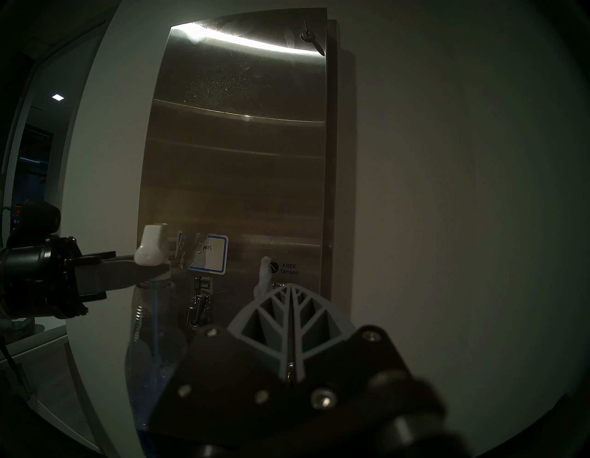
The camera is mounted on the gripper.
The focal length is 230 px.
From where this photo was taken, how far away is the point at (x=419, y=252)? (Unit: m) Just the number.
0.358

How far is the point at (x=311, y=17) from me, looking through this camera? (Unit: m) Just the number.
0.329

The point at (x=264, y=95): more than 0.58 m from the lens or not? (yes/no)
no

